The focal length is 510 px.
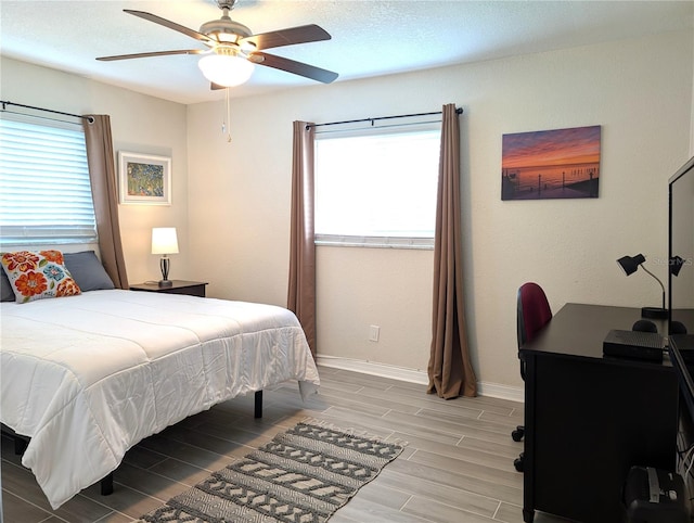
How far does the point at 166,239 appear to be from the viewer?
15.3 feet

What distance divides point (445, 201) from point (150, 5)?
2.29 metres

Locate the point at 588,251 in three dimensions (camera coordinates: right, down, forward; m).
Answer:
(1.64, -0.07, 3.45)

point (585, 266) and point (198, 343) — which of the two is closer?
point (198, 343)

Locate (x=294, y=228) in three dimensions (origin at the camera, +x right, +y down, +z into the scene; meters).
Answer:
(-0.47, -0.29, 4.50)

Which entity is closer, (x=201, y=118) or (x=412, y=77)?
(x=412, y=77)

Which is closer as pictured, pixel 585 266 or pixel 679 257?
pixel 679 257

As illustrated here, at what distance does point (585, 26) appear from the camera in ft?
9.98

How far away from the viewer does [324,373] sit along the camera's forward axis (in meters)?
4.34

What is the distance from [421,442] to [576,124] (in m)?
2.33

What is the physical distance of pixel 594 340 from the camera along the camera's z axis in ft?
7.68

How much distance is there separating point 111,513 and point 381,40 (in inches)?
120

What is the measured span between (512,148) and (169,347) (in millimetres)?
2664

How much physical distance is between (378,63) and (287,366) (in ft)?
7.57

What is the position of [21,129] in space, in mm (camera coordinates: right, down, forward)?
(-2512, -1015, 3914)

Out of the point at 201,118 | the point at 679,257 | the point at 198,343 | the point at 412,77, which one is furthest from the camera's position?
the point at 201,118

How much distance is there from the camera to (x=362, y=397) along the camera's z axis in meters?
3.76

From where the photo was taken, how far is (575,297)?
3506 millimetres

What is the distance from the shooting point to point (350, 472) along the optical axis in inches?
104

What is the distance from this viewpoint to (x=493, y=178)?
148 inches

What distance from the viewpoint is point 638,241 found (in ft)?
10.8

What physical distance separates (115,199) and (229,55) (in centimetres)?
244

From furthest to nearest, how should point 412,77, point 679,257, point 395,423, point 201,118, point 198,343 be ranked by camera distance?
point 201,118 > point 412,77 > point 395,423 > point 198,343 > point 679,257
